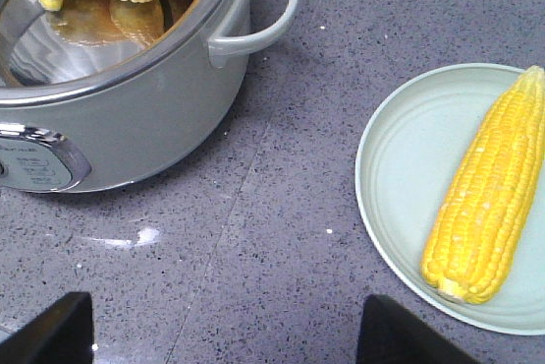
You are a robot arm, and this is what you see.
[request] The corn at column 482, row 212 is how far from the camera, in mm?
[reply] 309 millimeters
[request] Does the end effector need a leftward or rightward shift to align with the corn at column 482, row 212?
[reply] right
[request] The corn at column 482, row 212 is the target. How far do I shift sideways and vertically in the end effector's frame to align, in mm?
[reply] right: 157 millimeters, down: 42 millimeters
